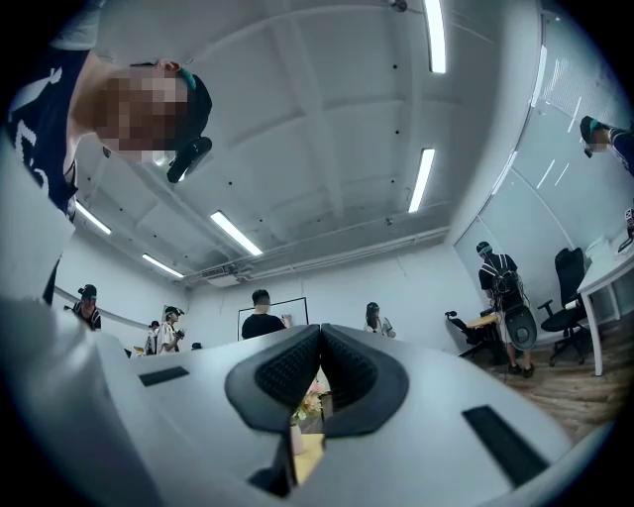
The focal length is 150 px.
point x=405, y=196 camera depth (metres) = 3.39
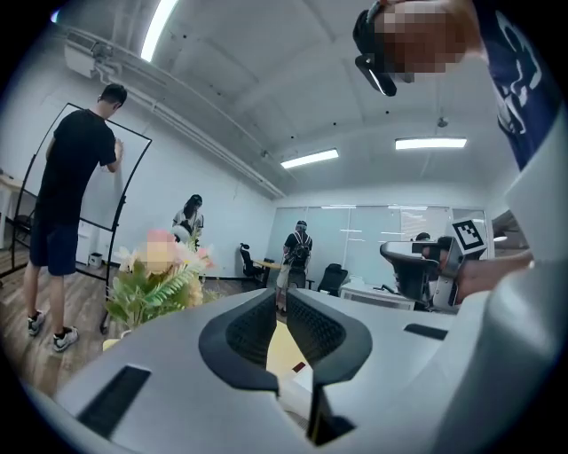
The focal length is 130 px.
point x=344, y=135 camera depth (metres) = 2.47
